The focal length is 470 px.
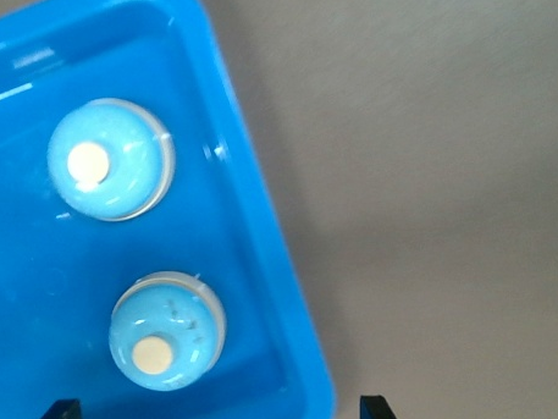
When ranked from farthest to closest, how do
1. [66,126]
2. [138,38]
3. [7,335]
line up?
[7,335], [138,38], [66,126]

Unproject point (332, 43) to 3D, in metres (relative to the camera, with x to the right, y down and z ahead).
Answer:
(0.028, -0.087, 0.253)

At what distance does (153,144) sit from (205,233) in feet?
0.195

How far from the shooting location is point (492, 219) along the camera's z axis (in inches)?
10.44

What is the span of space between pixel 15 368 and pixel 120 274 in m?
0.092

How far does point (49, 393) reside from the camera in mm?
277

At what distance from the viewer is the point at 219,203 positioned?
261mm

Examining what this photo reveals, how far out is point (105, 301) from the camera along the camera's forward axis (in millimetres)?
270

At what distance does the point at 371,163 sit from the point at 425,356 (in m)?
0.117

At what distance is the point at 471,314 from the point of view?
0.895 ft

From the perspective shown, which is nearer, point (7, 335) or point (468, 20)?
point (468, 20)

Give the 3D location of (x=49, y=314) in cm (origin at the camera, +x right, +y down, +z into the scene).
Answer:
(-13.7, 6.2, 27.0)

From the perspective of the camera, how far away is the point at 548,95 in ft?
0.840

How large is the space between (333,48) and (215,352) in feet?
0.571

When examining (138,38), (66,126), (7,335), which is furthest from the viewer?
(7,335)

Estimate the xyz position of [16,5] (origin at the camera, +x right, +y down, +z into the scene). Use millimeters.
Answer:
(-142, -110, 251)

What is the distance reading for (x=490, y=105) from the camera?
10.11 inches

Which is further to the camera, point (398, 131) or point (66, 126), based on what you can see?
point (398, 131)

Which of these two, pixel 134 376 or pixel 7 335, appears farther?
pixel 7 335

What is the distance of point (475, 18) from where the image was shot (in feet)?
0.824

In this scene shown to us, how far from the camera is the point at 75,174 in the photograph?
216mm

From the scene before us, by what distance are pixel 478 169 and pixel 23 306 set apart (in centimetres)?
27.1

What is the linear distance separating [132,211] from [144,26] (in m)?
0.095
